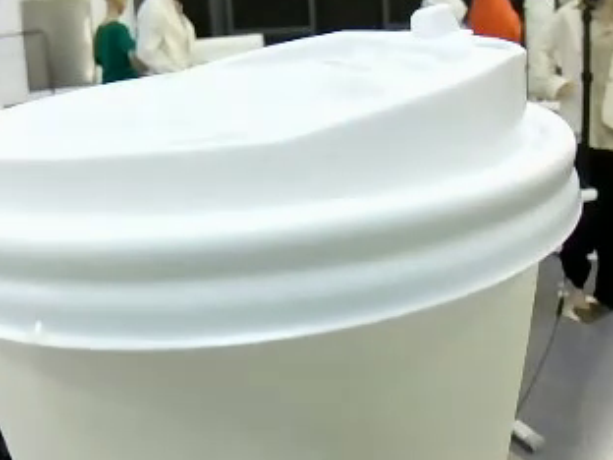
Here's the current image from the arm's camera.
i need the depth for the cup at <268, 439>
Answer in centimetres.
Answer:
In camera coordinates, the cup at <268, 439> has a depth of 6.6 centimetres.
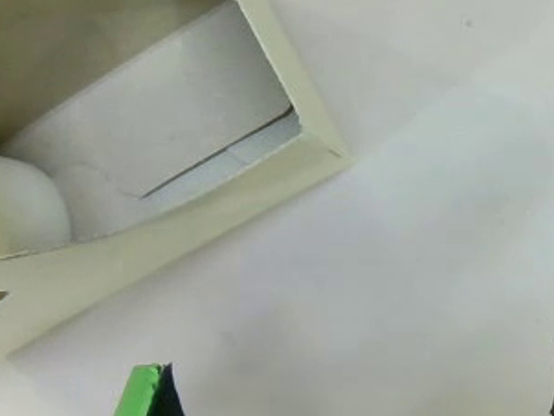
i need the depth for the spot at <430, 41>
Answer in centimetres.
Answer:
In camera coordinates, the spot at <430, 41> has a depth of 23.9 centimetres.
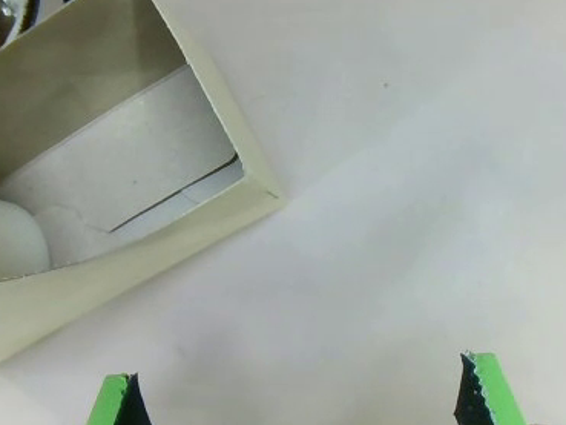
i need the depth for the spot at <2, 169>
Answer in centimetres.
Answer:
In camera coordinates, the spot at <2, 169> has a depth of 25.2 centimetres.
